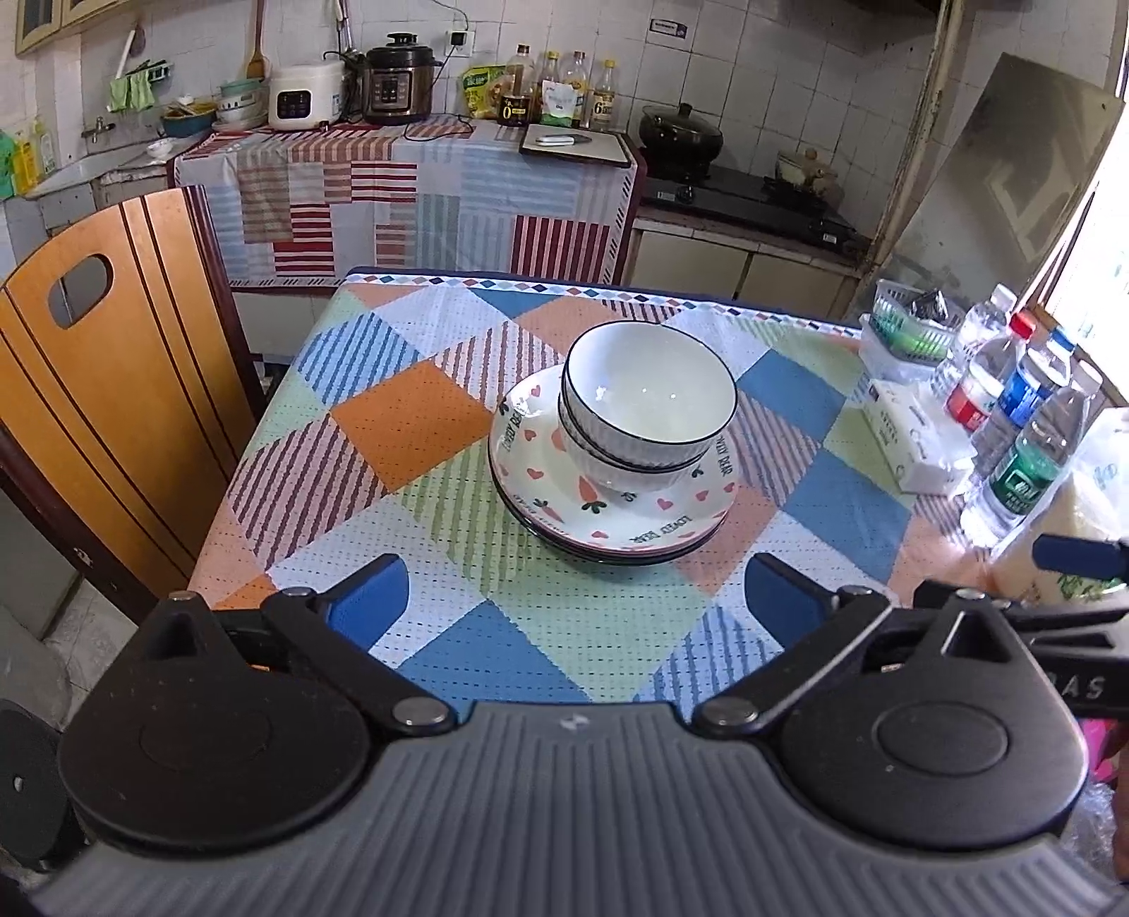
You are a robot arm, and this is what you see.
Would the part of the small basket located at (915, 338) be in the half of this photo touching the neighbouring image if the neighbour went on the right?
Yes.
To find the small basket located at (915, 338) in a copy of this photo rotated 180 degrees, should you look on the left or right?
Left.
